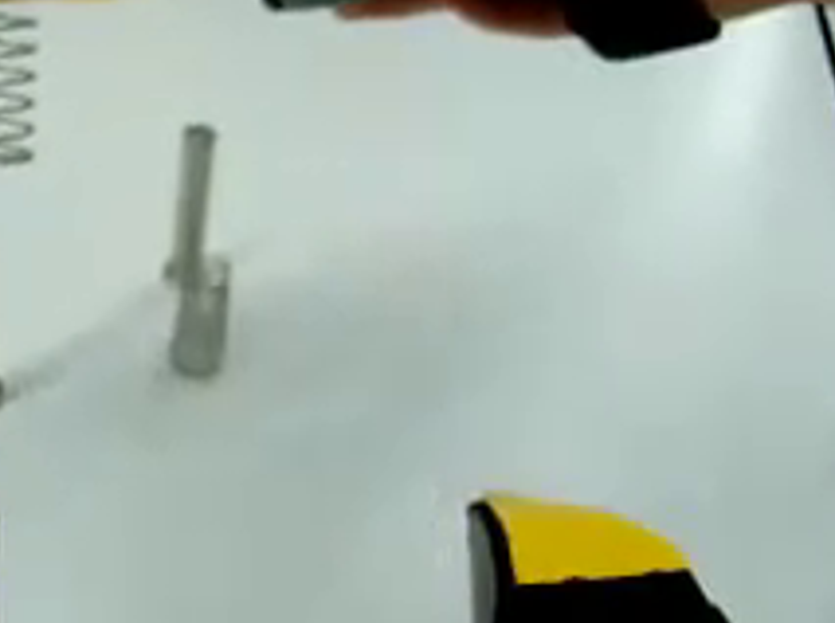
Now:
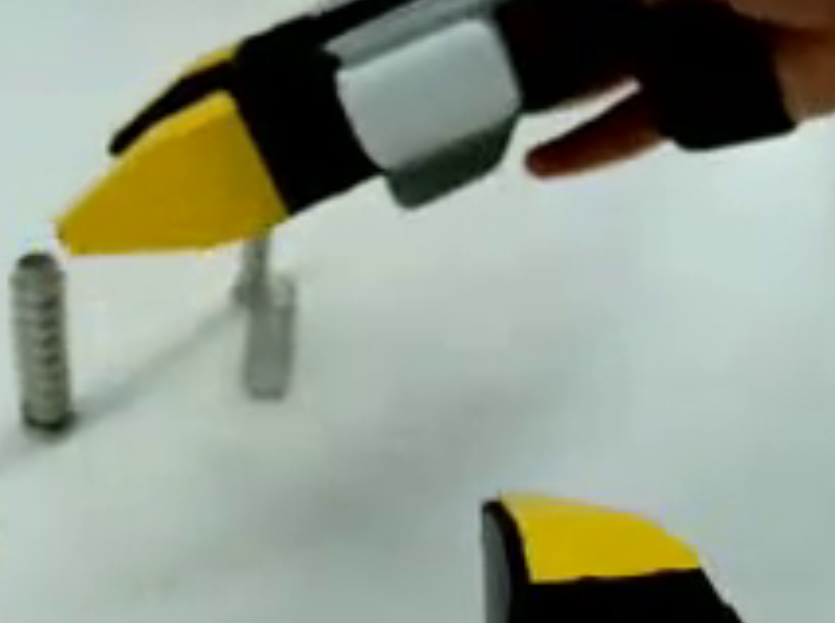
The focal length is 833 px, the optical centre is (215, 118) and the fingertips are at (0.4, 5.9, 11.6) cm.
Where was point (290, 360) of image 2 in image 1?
[222, 340]
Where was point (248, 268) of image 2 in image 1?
[181, 248]
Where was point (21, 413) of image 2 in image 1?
out of view
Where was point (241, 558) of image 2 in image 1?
[184, 543]
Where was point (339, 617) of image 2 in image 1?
[279, 603]
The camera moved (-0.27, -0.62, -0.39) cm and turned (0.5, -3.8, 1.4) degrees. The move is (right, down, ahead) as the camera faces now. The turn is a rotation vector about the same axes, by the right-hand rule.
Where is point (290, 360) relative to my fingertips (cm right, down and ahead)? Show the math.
Same point in image 1: (222, 340)
Lens distortion: too large to triangulate
Estimated depth ≈ 26.3 cm
Right of the camera ≈ 2.4 cm
Down from the camera ≈ 7.9 cm
Offset = (right, down, depth) - fingertips = (2.4, 7.9, 26.3) - (0.4, 5.9, 11.6) = (2.0, 2.0, 14.7) cm
Between the fingers? no
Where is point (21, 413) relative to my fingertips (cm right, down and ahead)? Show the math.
Same point in image 1: out of view, so can't triangulate
Estimated depth ≈ 23.6 cm
Right of the camera ≈ -5.9 cm
Down from the camera ≈ 8.9 cm
Offset = (right, down, depth) - fingertips = (-5.9, 8.9, 23.6) - (0.4, 5.9, 11.6) = (-6.3, 3.0, 12.0) cm
Between the fingers? no
